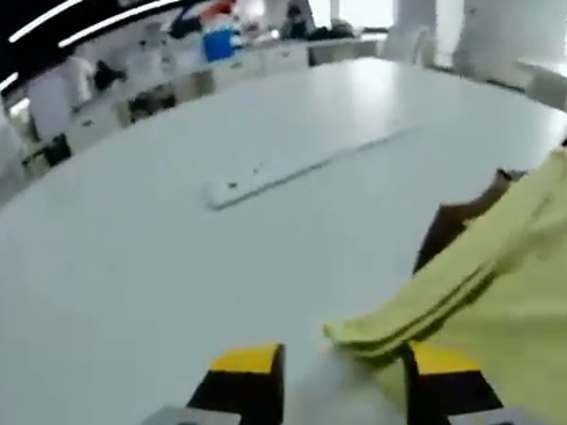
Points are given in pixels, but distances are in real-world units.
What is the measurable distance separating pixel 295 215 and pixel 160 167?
0.847ft

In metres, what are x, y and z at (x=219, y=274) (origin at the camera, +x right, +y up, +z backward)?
(-0.048, -0.044, -0.206)

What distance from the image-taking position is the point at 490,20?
2779 millimetres

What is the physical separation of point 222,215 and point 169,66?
2063 mm

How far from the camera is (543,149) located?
0.27 m

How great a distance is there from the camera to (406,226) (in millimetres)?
207

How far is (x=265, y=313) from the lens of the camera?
0.561ft

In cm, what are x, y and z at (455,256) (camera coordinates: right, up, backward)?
(10.5, -2.7, -15.2)

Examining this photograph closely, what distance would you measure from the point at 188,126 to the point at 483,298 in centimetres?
55.5

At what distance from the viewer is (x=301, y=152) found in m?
0.34

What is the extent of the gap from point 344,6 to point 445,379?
614.8 cm

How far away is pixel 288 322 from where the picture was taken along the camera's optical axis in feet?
0.53

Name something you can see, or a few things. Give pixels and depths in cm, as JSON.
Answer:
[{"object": "flat white strip", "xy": [288, 167], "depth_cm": 31.6}, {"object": "brown collar", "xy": [455, 217], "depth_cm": 18.6}, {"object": "yellow garment", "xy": [547, 272], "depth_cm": 13.2}]

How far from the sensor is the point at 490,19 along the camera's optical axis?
109.01 inches

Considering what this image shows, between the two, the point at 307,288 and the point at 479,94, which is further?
the point at 479,94

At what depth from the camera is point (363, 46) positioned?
7.865 ft

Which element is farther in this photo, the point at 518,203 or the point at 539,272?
the point at 518,203

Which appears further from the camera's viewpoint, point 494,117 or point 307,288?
point 494,117
